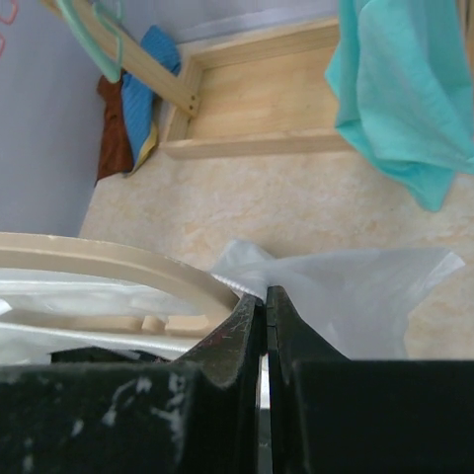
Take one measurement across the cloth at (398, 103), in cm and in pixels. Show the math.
Physical size ≈ 17.7 cm
Edge pixels: (338, 114), (472, 90)
Size in pixels = √((472 − 338)² + (114 − 90)²) = 136 px
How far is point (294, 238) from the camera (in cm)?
63.9
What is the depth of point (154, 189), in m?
0.824
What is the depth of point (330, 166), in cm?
65.1
